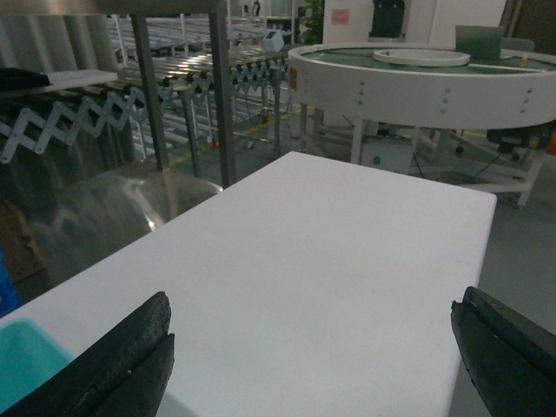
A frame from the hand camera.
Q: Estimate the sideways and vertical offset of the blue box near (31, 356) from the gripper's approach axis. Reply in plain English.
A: The alignment correction needed for the blue box near (31, 356) in the gripper's own frame is 22.5 centimeters left and 18.5 centimeters down.
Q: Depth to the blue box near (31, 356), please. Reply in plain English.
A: From the lens, the blue box near (31, 356) is about 30.0 centimeters away.
